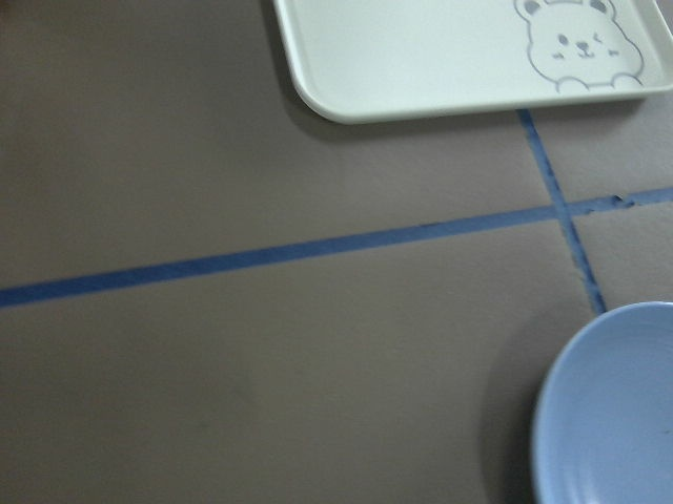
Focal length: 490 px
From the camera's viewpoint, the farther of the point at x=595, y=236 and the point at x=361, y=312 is the point at x=595, y=236.
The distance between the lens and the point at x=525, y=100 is thirty-nine centimetres.
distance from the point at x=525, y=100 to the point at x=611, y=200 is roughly ten centimetres
